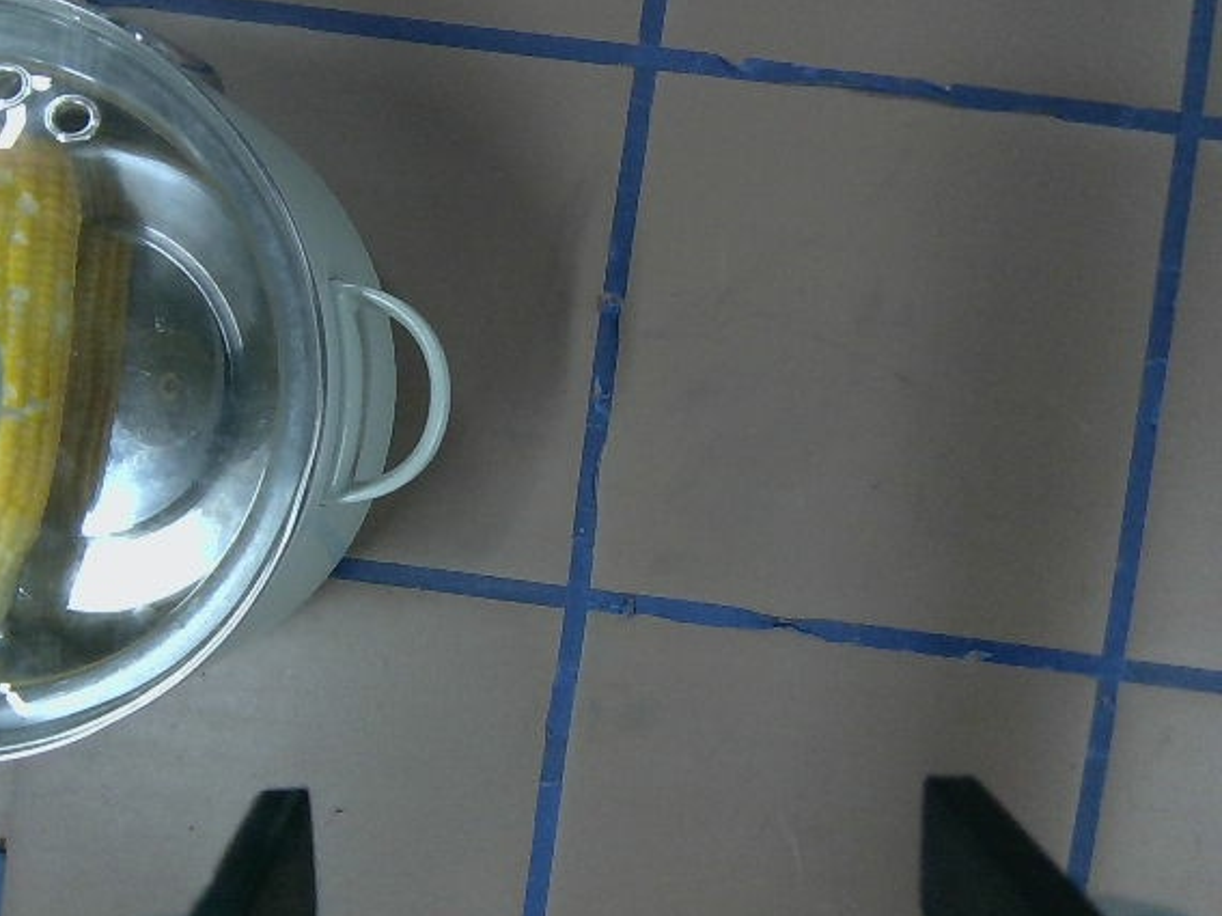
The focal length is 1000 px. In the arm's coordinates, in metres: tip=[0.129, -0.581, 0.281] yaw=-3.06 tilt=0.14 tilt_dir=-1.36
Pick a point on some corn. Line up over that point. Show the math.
Corn: at (3, 214)
Where the gripper would land: (579, 588)
Offset right in the image ≈ -0.202 m
Offset up in the image ≈ 0.146 m
Image right, in the arm's axes = (cos(yaw), sin(yaw)) = (cos(-3.06), sin(-3.06)) = (-0.997, -0.082)
Image up, in the arm's axes = (-sin(yaw), cos(yaw)) = (0.082, -0.997)
Move = offset right · image right + offset up · image up = -0.202 · (-0.997, -0.082) + 0.146 · (0.082, -0.997) = (0.213, -0.129) m
Goal = tip + move = (0.129, -0.581) + (0.213, -0.129) = (0.342, -0.710) m
Distance to move = √(0.213² + (-0.129)²) = 0.249 m
Already lined up (within 0.02 m)? 0.249 ≥ 0.02, so no
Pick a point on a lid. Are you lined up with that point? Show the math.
Lid: at (85, 311)
Where the gripper would land: (579, 588)
Offset right in the image ≈ -0.189 m
Offset up in the image ≈ 0.117 m
Image right, in the arm's axes = (cos(yaw), sin(yaw)) = (cos(-3.06), sin(-3.06)) = (-0.997, -0.082)
Image up, in the arm's axes = (-sin(yaw), cos(yaw)) = (0.082, -0.997)
Move = offset right · image right + offset up · image up = -0.189 · (-0.997, -0.082) + 0.117 · (0.082, -0.997) = (0.198, -0.101) m
Goal = tip + move = (0.129, -0.581) + (0.198, -0.101) = (0.327, -0.682) m
Distance to move = √(0.198² + (-0.101)²) = 0.222 m
Lined up (within 0.02 m)? 0.222 ≥ 0.02, so no
